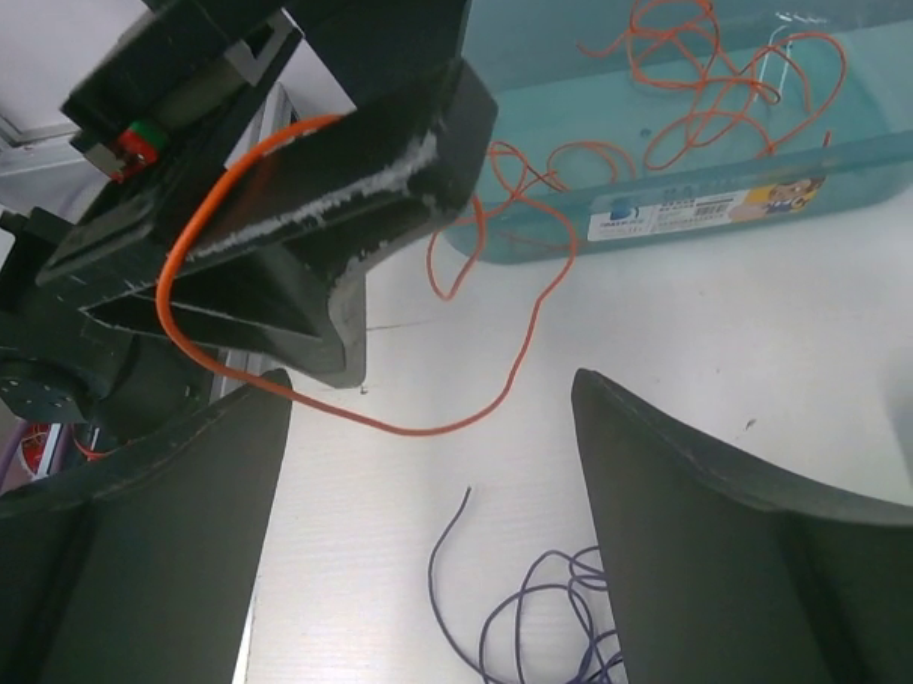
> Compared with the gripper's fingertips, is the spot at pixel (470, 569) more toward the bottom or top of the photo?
bottom
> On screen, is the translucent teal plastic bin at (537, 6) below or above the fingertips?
above
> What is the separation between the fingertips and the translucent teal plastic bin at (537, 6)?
39.9 cm
